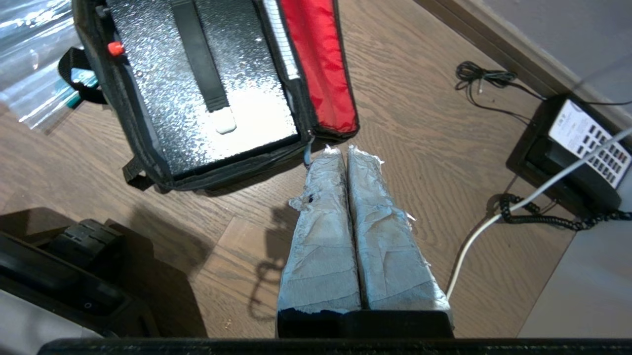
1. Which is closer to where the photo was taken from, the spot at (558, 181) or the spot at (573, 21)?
The spot at (573, 21)
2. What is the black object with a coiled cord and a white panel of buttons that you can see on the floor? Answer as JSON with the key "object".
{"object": "telephone"}
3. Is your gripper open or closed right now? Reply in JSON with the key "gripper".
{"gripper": "closed"}
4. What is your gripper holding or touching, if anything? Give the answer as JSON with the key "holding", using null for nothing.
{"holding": null}
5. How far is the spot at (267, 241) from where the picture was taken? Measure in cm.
57.1 centimeters
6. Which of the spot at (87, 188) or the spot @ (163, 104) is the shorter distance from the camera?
The spot @ (163, 104)
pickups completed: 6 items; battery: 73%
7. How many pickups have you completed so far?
I have completed 6 item pickups so far.
